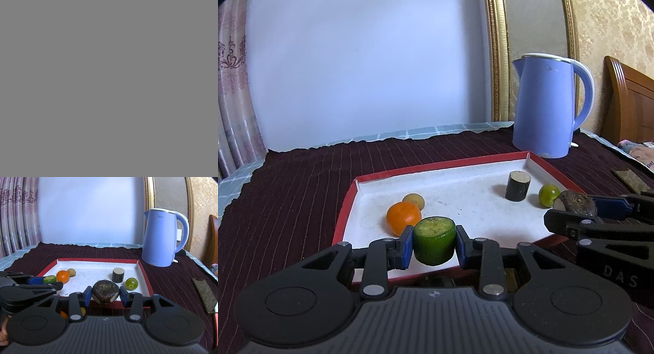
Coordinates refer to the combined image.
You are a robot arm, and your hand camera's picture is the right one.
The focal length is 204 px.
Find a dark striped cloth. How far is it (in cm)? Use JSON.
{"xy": [299, 185], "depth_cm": 36.5}
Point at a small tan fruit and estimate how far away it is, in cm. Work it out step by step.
Position in the image: (413, 200)
Edge pixels: (406, 195), (424, 204)
Span in the image = √((424 − 406)² + (204 − 195)²) = 20 px
Physical span ≈ 2.8 cm
Depth = focal length × physical span / span in the image = 204 × 2.8 / 20 = 28.6 cm
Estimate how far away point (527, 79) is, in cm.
37.0
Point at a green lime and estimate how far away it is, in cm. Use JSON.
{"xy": [548, 195], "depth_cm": 24.8}
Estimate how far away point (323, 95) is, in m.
0.763
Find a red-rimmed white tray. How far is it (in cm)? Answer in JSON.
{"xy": [436, 166], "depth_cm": 32.8}
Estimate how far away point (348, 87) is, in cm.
75.8
